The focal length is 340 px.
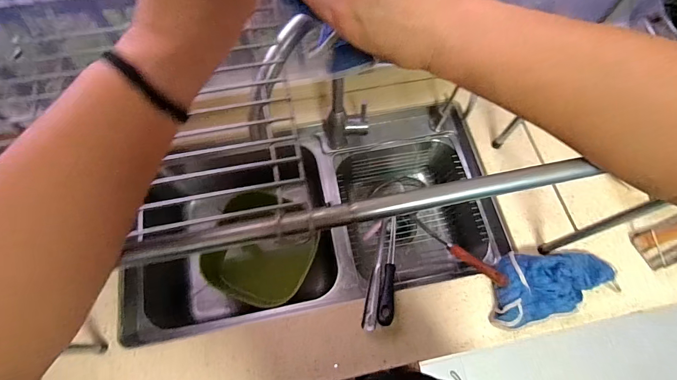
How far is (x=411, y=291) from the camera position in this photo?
65.2cm

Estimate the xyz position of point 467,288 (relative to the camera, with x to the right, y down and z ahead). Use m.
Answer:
(0.249, 0.190, 0.662)

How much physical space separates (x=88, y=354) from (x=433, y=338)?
612 millimetres

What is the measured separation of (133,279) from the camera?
2.241 ft

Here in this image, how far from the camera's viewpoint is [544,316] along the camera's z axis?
62.8 centimetres

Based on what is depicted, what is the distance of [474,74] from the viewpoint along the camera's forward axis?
236 millimetres

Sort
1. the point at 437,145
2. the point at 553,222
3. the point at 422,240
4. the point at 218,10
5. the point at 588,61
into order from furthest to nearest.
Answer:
the point at 422,240, the point at 437,145, the point at 553,222, the point at 588,61, the point at 218,10

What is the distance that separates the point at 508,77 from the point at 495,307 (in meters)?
0.547

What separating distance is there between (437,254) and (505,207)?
0.758ft

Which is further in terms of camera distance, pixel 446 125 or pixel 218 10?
pixel 446 125

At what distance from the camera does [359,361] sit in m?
0.603

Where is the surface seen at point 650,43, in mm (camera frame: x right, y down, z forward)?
(168, -79, 184)

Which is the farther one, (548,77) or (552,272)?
(552,272)

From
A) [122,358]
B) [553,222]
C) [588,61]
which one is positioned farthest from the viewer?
[553,222]

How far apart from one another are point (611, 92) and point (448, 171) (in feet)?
2.167

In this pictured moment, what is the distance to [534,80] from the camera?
0.214 metres

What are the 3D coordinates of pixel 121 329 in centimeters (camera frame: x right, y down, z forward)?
(-40.5, 26.0, 64.0)

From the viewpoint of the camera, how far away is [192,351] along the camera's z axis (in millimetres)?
611

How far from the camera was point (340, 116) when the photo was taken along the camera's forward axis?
72.5 centimetres

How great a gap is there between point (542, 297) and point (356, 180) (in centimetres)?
48.4

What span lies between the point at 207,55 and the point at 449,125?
0.744 m

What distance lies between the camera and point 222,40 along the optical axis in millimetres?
184

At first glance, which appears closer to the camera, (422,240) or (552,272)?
(552,272)
